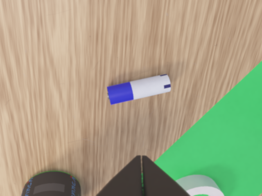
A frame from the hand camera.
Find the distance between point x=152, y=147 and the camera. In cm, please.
Approximately 31cm.
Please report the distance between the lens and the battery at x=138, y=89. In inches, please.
Approximately 10in.
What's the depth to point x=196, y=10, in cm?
Approximately 24cm.
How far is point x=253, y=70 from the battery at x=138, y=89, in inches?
Approximately 6in.
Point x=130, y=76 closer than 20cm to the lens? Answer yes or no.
No.
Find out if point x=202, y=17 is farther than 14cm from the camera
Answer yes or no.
Yes.
